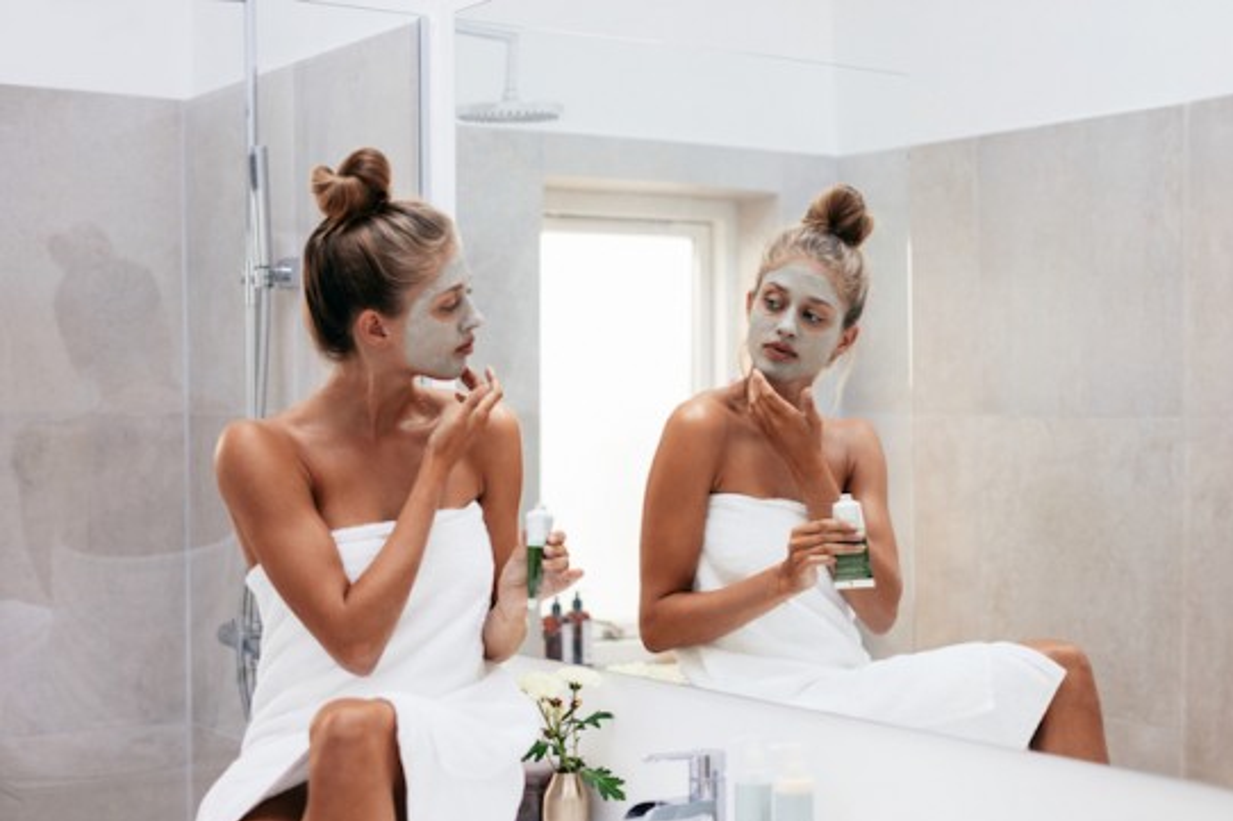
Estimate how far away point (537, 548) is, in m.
2.299
